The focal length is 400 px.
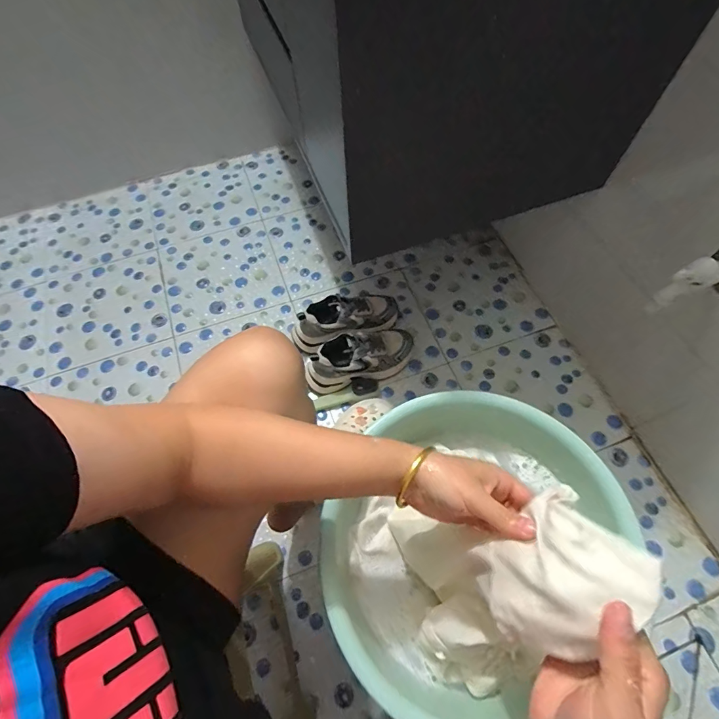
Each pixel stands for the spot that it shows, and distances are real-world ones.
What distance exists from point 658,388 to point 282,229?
3.195ft

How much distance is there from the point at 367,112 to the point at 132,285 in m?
0.837

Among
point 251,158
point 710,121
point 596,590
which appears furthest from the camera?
point 251,158

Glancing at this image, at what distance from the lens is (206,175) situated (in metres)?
1.237

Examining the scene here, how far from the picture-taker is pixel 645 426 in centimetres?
81.3

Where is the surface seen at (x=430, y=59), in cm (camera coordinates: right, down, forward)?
(8.0, -33.7, 44.7)

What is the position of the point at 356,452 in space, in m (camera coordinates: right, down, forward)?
(-0.002, 0.077, 0.332)

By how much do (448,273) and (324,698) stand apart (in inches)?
36.37

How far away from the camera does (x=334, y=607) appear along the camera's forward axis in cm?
38.8

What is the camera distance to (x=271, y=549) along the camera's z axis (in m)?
0.740

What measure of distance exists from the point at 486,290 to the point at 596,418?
1.291ft

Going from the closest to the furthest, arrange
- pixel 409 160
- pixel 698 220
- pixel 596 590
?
pixel 596 590, pixel 409 160, pixel 698 220

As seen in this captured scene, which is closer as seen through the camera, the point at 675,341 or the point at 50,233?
the point at 675,341

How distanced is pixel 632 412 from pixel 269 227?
1.007 metres

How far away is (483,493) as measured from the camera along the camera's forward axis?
1.031ft

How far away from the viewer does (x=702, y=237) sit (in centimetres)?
91.6

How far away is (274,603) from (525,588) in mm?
595

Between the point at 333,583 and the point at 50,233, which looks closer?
the point at 333,583

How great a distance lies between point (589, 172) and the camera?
0.675m

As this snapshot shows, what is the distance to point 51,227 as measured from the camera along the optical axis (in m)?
1.084

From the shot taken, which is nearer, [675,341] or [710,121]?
[675,341]

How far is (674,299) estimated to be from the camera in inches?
22.83

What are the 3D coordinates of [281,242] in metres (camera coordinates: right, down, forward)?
(-0.218, -0.326, 1.107)
